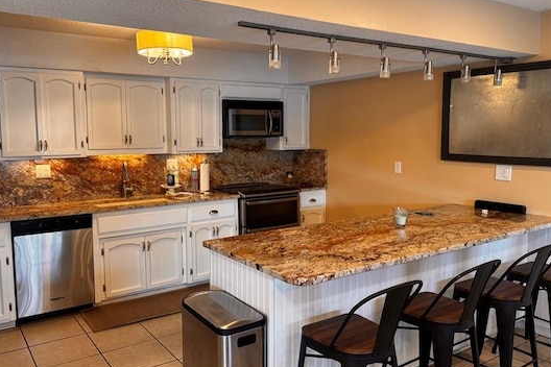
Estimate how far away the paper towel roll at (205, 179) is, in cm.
479.3
